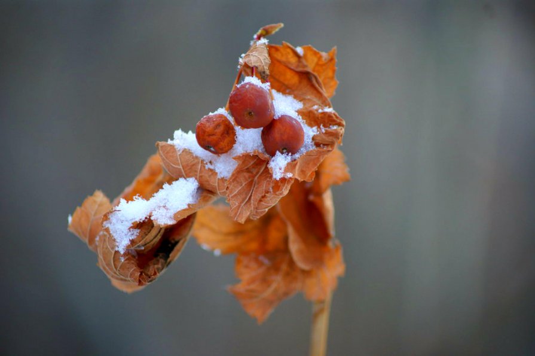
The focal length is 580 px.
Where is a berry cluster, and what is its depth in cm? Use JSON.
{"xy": [250, 117], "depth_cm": 12.0}
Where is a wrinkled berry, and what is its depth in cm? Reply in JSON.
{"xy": [251, 106], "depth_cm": 11.8}
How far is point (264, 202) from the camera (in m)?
0.127
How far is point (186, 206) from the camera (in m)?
0.131
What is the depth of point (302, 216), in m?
0.180
